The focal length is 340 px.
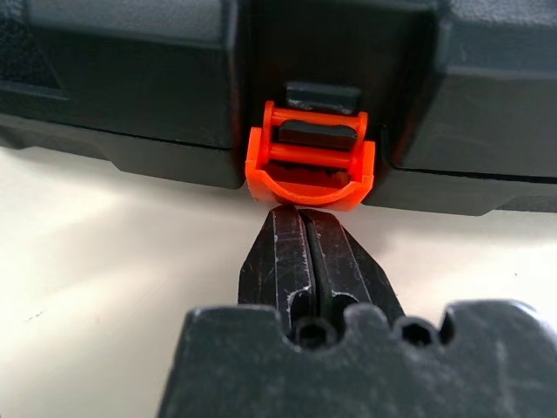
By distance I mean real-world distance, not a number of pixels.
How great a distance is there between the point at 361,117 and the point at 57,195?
10.2cm

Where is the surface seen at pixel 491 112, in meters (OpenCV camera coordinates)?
(0.038, -0.017, 0.061)

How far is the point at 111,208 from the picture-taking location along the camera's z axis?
0.114 meters

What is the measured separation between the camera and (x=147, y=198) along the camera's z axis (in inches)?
4.55

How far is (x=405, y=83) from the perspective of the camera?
0.067m

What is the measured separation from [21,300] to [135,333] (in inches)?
1.42

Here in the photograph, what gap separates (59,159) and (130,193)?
0.031 metres

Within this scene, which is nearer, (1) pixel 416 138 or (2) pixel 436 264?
(1) pixel 416 138

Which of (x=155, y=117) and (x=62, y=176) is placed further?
(x=62, y=176)

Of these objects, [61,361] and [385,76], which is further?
[61,361]

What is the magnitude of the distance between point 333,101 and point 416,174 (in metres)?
0.025

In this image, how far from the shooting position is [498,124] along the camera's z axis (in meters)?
0.063

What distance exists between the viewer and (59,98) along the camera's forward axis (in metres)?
0.070

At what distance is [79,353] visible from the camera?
0.095 m

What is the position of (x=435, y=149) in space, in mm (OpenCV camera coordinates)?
(32, -12, 70)

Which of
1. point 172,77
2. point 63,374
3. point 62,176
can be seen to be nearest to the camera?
point 172,77

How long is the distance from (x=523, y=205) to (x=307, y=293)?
0.265ft

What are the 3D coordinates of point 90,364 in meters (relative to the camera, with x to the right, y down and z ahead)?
(-0.051, 0.043, 0.094)

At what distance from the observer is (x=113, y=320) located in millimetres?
99

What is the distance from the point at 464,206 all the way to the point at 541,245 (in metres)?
0.036

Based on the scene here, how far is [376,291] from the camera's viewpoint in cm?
6.2

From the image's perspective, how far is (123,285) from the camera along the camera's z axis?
10.4cm

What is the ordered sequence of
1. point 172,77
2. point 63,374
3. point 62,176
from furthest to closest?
1. point 62,176
2. point 63,374
3. point 172,77
